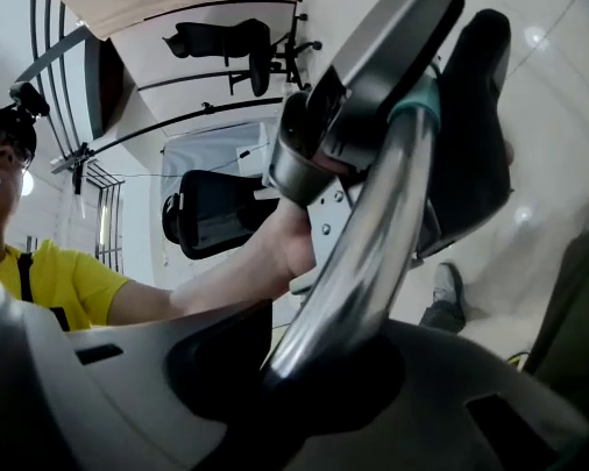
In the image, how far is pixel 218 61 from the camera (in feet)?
4.067

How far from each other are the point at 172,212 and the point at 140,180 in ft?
9.211

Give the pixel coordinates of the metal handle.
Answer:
(367, 228)

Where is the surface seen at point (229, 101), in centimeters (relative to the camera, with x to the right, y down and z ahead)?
(-84.7, -173.6, 183.2)

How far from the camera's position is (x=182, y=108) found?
5.617 feet

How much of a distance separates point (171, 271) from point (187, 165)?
61.06 inches

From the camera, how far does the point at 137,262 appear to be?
7.565ft

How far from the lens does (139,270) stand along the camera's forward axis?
2.293 m

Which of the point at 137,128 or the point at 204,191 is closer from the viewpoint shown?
the point at 204,191

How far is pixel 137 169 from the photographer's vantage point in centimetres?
234.2

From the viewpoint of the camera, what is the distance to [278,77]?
1620 mm

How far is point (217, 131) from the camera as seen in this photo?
2.191m

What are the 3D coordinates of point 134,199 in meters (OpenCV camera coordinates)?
(-2.798, -0.555, 2.382)

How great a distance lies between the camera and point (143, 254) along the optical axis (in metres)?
2.331

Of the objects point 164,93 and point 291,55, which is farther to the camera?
point 164,93

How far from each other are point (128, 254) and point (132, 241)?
227 millimetres

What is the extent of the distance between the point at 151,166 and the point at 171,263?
1692 mm

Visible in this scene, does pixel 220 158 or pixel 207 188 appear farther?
pixel 220 158
